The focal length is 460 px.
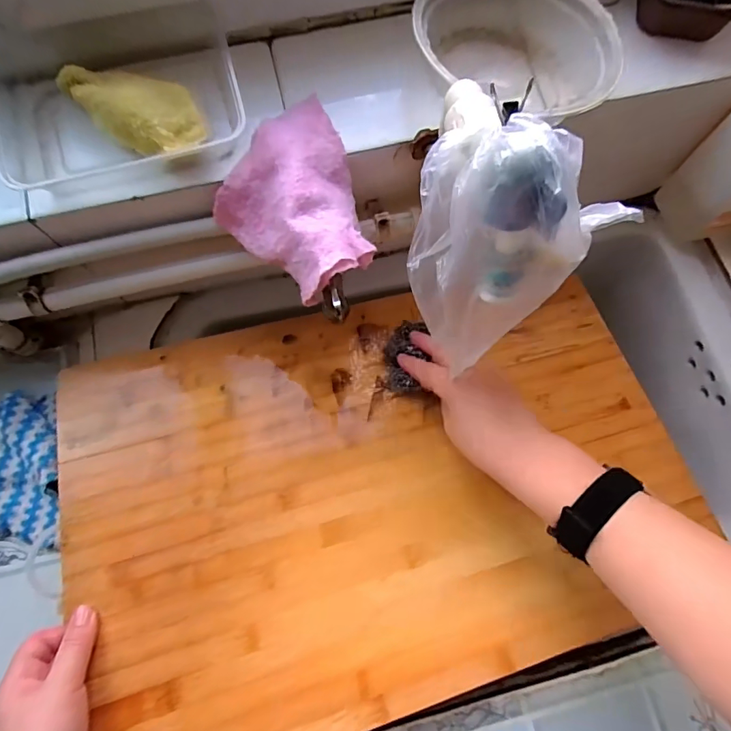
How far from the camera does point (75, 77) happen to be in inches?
12.76

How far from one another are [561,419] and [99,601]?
42.4 centimetres

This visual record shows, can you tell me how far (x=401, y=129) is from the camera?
396 mm

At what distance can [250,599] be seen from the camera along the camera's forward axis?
14.27 inches

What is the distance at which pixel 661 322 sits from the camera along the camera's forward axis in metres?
0.536

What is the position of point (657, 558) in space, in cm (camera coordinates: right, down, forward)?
(16.7, 11.1, 26.4)

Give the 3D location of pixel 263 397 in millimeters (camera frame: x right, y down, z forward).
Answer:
(-95, 30, 431)

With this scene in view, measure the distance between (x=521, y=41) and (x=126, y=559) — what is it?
523 millimetres

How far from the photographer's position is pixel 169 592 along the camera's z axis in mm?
360

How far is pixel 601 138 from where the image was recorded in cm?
62.0

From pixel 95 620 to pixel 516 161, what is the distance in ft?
1.367

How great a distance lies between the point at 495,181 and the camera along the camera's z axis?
23.5cm

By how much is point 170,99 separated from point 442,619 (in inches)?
17.55

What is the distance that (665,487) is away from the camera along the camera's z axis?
0.434 metres

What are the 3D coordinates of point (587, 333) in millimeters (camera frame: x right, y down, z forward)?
(235, -34, 489)

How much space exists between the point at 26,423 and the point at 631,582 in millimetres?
498

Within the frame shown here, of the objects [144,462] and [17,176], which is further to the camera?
[144,462]

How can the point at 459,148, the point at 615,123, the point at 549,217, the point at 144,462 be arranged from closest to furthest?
the point at 549,217 → the point at 459,148 → the point at 144,462 → the point at 615,123

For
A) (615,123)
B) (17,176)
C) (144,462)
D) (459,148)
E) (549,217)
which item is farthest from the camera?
(615,123)

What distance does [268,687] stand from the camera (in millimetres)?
344

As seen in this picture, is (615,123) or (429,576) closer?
(429,576)

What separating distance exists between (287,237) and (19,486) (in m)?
0.333

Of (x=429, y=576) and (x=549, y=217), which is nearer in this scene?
(x=549, y=217)
